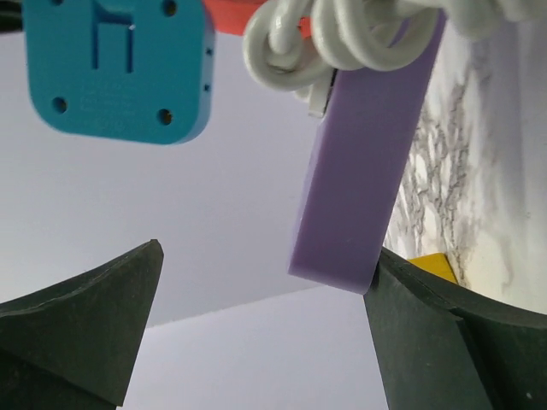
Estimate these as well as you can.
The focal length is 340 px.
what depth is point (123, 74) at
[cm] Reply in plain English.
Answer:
Relative to the camera, point (123, 74) sits at a depth of 12.0 cm.
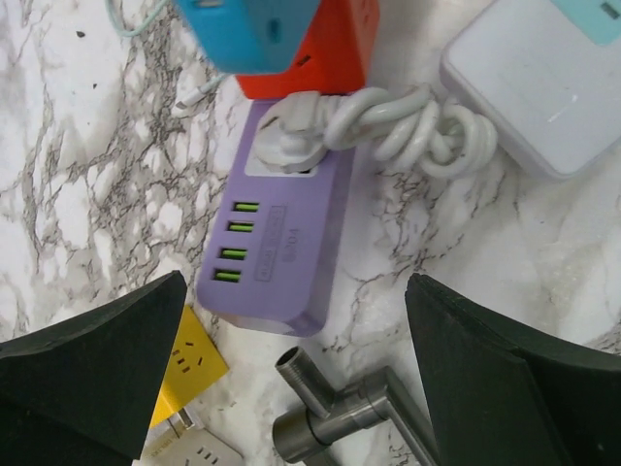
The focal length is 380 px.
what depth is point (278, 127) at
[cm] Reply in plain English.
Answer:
Relative to the camera, point (278, 127) sits at a depth of 14.9 cm.
